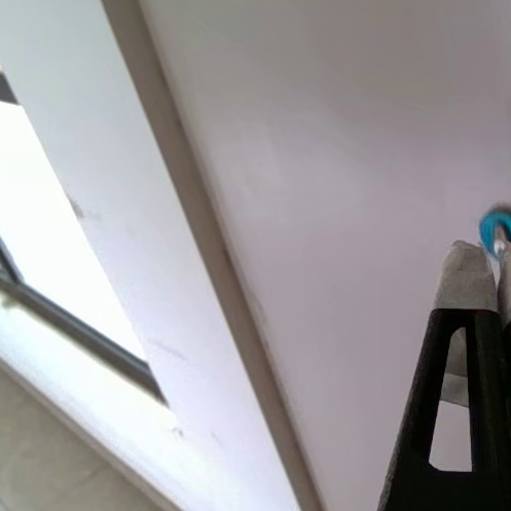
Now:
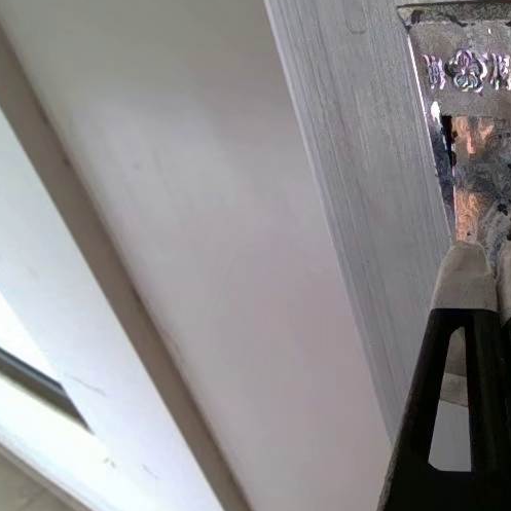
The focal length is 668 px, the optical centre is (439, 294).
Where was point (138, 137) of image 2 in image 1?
[253, 97]
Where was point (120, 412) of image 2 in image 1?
[198, 376]
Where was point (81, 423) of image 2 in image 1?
[154, 392]
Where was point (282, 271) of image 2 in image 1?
[376, 226]
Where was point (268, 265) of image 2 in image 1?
[364, 220]
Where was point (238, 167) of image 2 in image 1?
[346, 122]
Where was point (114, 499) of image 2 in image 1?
[176, 471]
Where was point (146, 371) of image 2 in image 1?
[230, 332]
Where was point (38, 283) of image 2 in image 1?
[136, 244]
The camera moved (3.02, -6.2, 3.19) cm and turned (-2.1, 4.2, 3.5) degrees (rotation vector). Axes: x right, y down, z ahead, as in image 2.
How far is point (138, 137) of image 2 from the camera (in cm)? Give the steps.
Same point in image 1: (253, 97)
Lens distortion: small
Corrected for the turn = (253, 97) rotated by (2.1, -4.2, -3.5) degrees = (184, 79)
Parallax in y = 79 − 137 = -58 px
Pixels from centre = 79 − 294 = -215 px
Depth = (focal length × move down − pixels from centre × move ahead) / parallax = (668 × (-6.2) − (-215) × 3.19) / (-58) = (-4141.6 − (-685.85)) / (-58) = -3455.75 / (-58) = 59.6 cm
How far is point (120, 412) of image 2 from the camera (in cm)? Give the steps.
Same point in image 1: (198, 376)
Lens distortion: small
Corrected for the turn = (198, 376) rotated by (2.1, -4.2, -3.5) degrees = (147, 370)
Parallax in y = 370 − 412 = -42 px
Pixels from centre = 370 − 294 = 76 px
Depth = (focal length × move down − pixels from centre × move ahead) / parallax = (668 × (-6.2) − 76 × 3.19) / (-42) = (-4141.6 − 242.44) / (-42) = -4384.04 / (-42) = 104.4 cm
